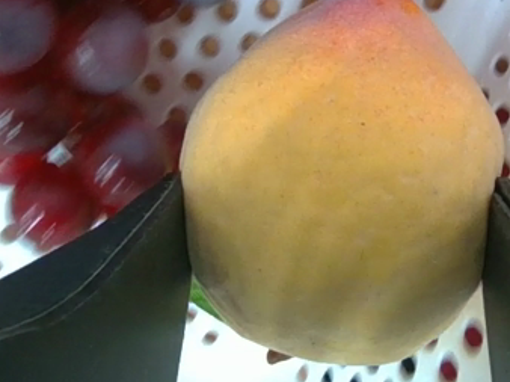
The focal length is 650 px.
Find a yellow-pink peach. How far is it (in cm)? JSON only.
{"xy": [340, 139], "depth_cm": 11.8}
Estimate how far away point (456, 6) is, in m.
0.193
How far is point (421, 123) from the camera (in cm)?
12.0
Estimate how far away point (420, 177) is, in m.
0.118
